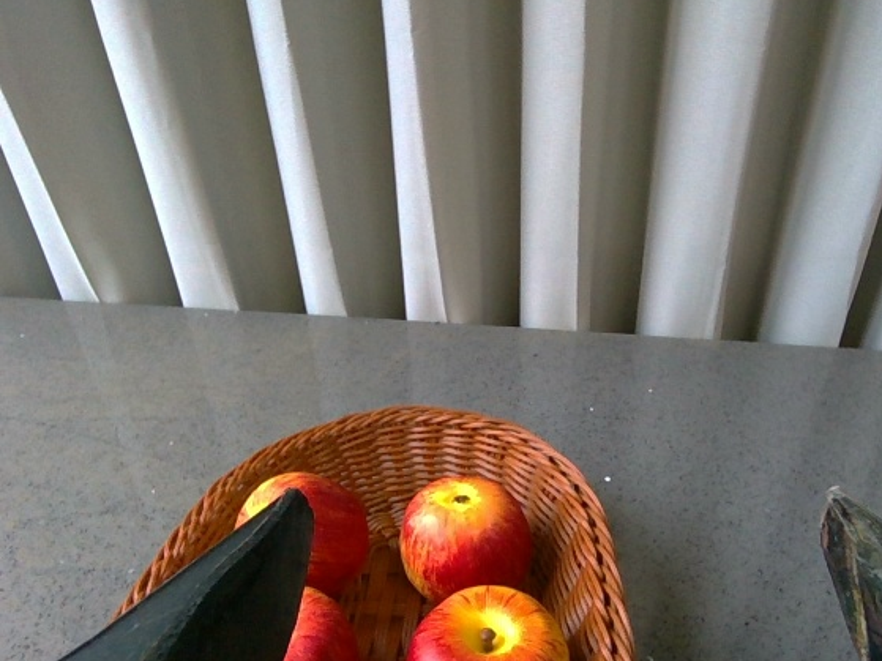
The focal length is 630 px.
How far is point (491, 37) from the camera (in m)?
0.558
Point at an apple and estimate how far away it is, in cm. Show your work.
Location: (464, 537)
Endpoints: (399, 547), (528, 522)
Span in the image = sqrt((528 - 399)^2 + (547 - 522)^2) = 131 px
Real span ≈ 7.0 cm
Distance from the camera = focal length * real span / span in the image = 630 * 7.0 / 131 = 33.7 cm
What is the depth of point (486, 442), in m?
0.411
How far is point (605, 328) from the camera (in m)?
0.701
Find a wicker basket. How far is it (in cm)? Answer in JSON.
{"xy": [384, 453], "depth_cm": 42.7}
